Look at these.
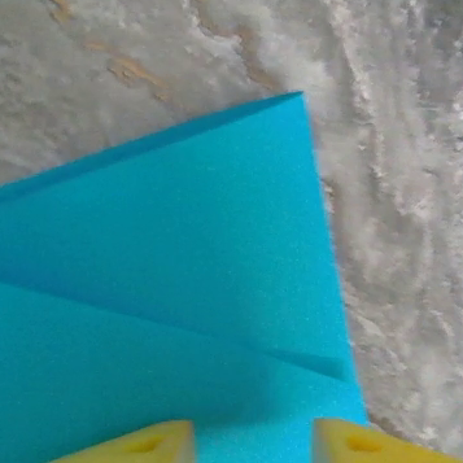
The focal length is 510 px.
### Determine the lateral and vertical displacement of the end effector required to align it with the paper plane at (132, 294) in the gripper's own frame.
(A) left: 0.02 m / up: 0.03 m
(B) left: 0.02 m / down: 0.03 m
(A)

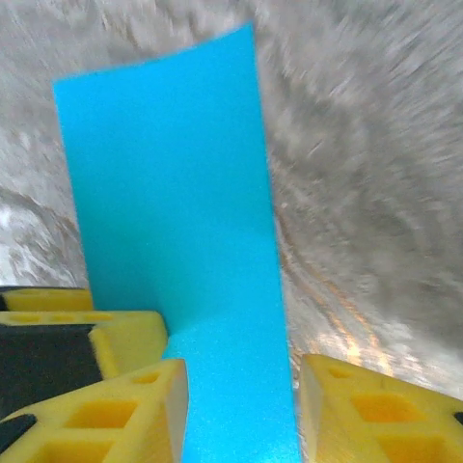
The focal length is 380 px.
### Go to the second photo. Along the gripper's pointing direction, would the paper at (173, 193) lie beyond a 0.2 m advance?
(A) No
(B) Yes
(A)

